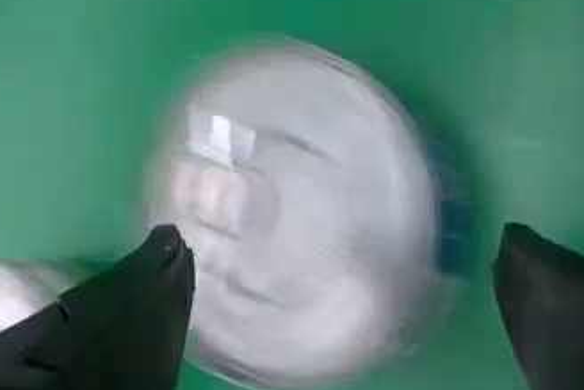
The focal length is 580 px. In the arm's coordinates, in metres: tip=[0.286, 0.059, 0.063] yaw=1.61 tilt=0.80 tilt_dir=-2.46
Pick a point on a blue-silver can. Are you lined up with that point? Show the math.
Blue-silver can: pixel (294, 239)
Spot straight below the gripper: (405, 267)
Gap right in the picture ≈ -0.028 m
Gap up in the picture ≈ 0.008 m
Picture right, in the arm's axes = (cos(yaw), sin(yaw)) = (cos(1.61), sin(1.61)) = (-0.039, 0.999)
Picture up, in the arm's axes = (-sin(yaw), cos(yaw)) = (-0.999, -0.039)
Move = gap right · picture right + gap up · picture up = -0.028 · (-0.039, 0.999) + 0.008 · (-0.999, -0.039) = (-0.007, -0.028) m
Target = tip + move = (0.286, 0.059) + (-0.007, -0.028) = (0.279, 0.031) m
Distance to move = √((-0.007)² + (-0.028)²) = 0.029 m
Lined up (within 0.02 m)? 0.029 ≥ 0.02, so no
